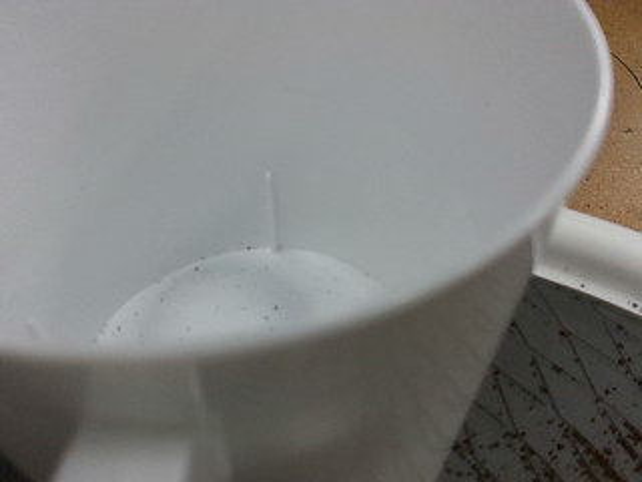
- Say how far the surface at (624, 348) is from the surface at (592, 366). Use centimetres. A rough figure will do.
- 1 centimetre
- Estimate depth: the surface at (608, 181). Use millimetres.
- 450 millimetres
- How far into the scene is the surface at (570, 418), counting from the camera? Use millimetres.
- 123 millimetres
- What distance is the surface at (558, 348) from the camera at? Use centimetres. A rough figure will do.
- 13 centimetres
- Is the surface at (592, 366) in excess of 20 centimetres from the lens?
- No
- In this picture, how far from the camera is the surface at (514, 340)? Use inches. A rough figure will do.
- 5 inches
